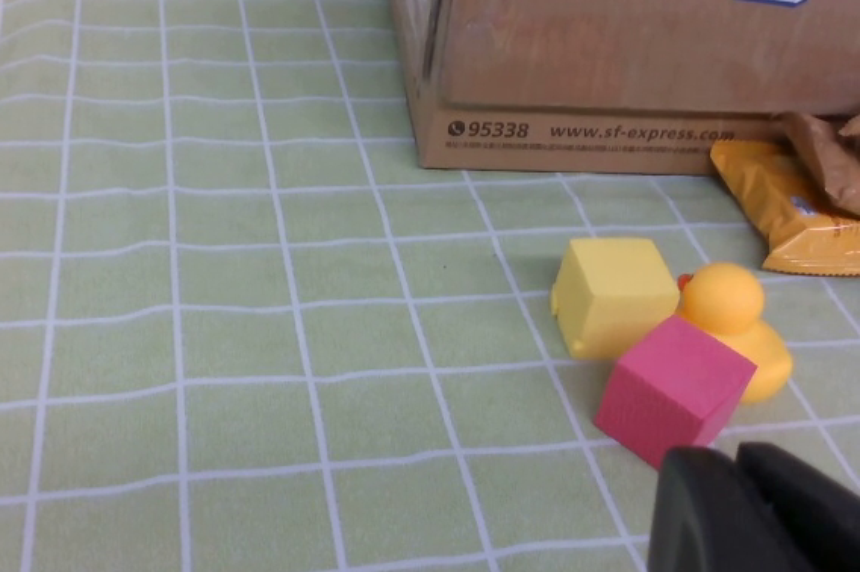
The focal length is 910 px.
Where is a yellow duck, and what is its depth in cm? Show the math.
Location: (724, 298)
Endpoints: (698, 270), (782, 385)
Span in the image = √((782 − 698)² + (385 − 270)²) = 142 px
Actual span ≈ 5.6 cm
Depth = focal length × actual span / span in the image = 910 × 5.6 / 142 = 35.9 cm
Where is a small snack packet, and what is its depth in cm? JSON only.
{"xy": [810, 239], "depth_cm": 42.8}
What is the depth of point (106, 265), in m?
0.402
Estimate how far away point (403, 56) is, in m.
0.544
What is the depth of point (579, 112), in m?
0.465
